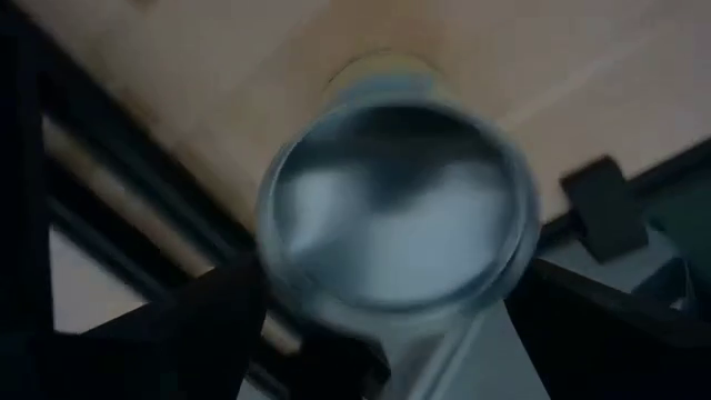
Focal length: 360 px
Operator: For the hand to aim right at the yellow-labelled can at pixel (396, 211), up or down according to its camera?
Robot: up
